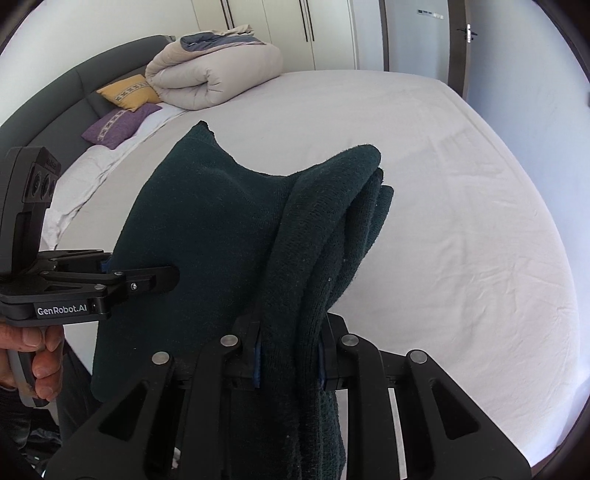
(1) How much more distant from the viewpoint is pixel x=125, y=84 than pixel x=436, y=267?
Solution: The gap is 59.5 centimetres.
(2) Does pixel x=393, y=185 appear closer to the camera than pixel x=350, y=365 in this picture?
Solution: No.
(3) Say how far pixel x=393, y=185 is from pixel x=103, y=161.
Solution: That's roughly 113.5 centimetres.
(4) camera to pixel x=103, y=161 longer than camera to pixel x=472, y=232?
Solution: Yes.
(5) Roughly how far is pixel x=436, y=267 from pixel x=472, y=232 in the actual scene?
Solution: Just about 11.0 centimetres.
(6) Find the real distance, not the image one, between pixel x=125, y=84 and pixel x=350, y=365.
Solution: Somewhere around 160.9 centimetres.
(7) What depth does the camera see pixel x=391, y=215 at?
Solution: Close to 34.4 centimetres.
